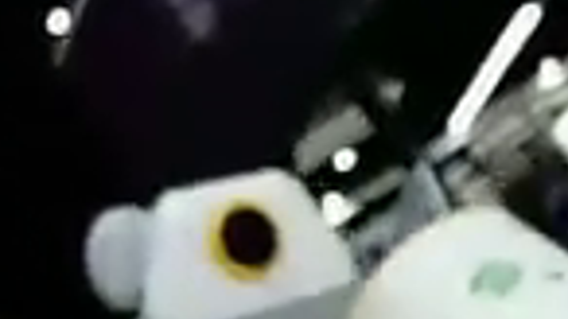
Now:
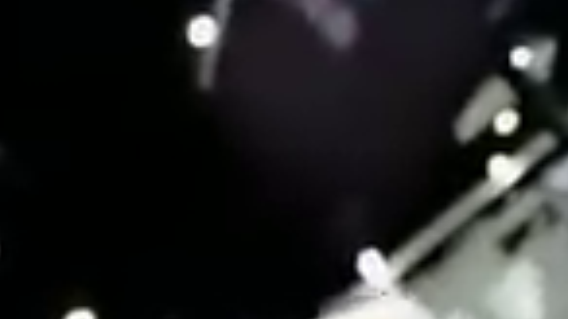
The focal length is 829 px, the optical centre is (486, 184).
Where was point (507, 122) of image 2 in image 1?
[346, 161]
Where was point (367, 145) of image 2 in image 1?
[208, 140]
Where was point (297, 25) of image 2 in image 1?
[159, 11]
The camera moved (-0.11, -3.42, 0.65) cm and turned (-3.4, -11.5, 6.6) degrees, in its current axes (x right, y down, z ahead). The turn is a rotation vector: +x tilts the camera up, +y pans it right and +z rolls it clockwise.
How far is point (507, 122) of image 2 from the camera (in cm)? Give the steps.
Match in image 1: (346, 161)
Lens distortion: small
With the camera's turn undone = (346, 161) rotated by (3.4, 11.5, -6.6) degrees = (509, 119)
Parallax in y = 119 - 122 = -3 px, too small to triangulate
Depth by eye ≈ 659.7 cm
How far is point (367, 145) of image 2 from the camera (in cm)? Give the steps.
Match in image 1: (208, 140)
Lens distortion: too large to triangulate
Depth by eye ≈ 92.7 cm
